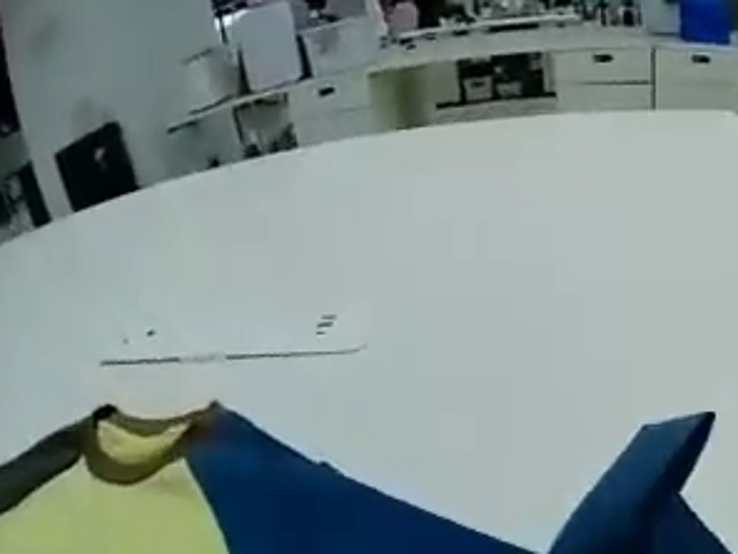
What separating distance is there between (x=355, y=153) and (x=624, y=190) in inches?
18.44

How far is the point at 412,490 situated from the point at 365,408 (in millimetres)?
75

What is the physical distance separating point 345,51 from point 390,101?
35.2cm

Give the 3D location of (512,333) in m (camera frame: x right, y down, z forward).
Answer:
(0.095, 0.038, 0.340)

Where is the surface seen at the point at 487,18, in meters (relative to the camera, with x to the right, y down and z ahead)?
(1.014, -2.648, 4.825)

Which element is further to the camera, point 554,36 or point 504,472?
point 554,36

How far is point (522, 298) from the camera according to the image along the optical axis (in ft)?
1.219

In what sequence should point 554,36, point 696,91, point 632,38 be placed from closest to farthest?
point 696,91 → point 632,38 → point 554,36

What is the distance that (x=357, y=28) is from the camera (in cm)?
211.5

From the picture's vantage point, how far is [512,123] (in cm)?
81.7

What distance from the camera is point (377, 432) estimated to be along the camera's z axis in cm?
29.4

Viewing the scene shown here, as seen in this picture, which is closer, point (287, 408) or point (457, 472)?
point (457, 472)

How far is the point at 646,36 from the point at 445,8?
3.393 m

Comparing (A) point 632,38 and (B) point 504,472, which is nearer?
(B) point 504,472

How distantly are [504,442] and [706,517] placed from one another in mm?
112

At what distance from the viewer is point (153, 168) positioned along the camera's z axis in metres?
2.677

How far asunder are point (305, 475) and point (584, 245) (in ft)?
0.965

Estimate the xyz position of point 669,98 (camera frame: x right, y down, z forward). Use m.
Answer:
(1.133, -0.752, 1.764)

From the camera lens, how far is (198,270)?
1.945 ft

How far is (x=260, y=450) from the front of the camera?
29.9cm

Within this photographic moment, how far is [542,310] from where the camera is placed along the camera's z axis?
353mm

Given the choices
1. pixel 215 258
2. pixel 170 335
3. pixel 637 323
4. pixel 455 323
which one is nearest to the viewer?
pixel 637 323

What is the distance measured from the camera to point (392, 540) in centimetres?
22.2
